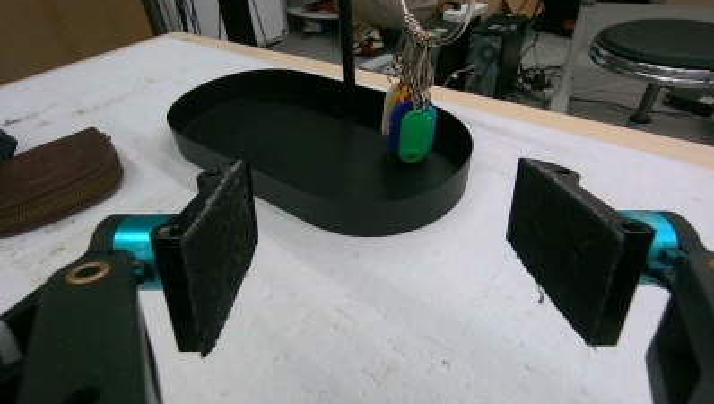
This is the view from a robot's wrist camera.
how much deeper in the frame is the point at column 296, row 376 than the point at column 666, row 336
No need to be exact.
Around 12 cm, I think.
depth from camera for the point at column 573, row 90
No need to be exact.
The camera is 186 cm from the point at column 573, row 90.
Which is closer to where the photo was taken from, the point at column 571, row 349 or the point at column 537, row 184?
The point at column 537, row 184 is closer to the camera.
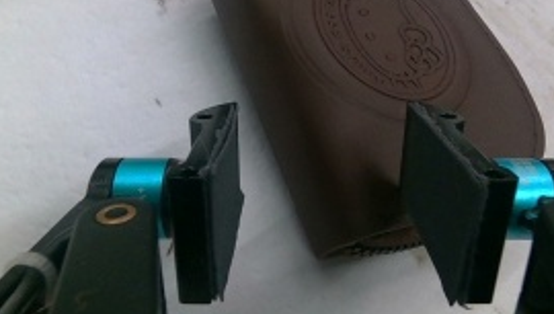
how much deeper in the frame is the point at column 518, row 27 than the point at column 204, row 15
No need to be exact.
Around 6 cm, I think.
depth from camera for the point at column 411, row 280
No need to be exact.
The camera is 13 cm from the point at column 411, row 280.
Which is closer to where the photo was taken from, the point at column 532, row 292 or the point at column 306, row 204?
The point at column 532, row 292 is closer to the camera.
